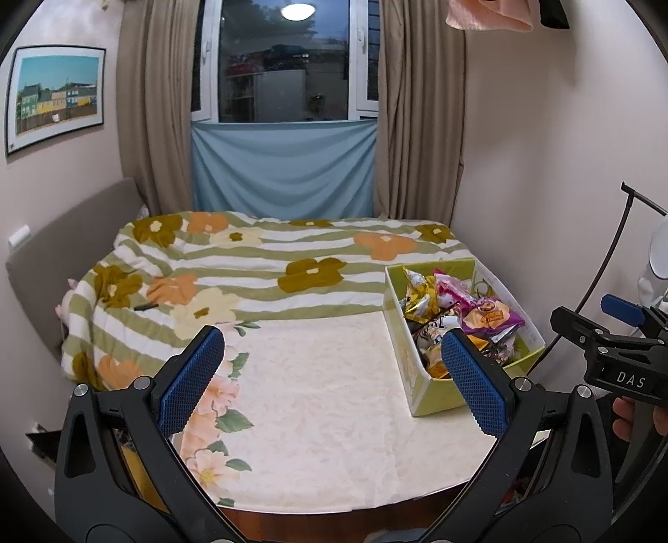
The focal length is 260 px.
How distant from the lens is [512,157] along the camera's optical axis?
0.970 meters

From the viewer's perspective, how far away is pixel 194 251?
1.134 metres

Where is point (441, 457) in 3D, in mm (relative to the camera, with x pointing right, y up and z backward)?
(171, -322, -290)

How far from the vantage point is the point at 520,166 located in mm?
924

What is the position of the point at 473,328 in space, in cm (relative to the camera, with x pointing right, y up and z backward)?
(24.6, -12.8, -39.9)

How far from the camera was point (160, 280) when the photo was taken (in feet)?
3.115

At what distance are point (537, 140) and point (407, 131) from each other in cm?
77.4

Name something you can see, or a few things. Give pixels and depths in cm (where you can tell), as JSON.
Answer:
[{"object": "dark window", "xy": [284, 62]}, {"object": "round lamp", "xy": [297, 11]}, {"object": "bed", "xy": [267, 258], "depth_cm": 111.5}, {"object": "grey headboard", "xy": [62, 255]}]

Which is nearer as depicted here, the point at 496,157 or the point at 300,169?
the point at 496,157

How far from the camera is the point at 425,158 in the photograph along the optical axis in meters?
1.522

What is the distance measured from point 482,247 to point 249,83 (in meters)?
1.738

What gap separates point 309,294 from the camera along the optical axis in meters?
0.927

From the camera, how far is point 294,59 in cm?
127.6

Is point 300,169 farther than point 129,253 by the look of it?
Yes

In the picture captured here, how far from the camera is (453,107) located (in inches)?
50.56

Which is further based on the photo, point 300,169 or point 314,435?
point 300,169

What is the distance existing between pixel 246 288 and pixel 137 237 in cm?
68.2

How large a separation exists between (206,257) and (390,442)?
1069 mm
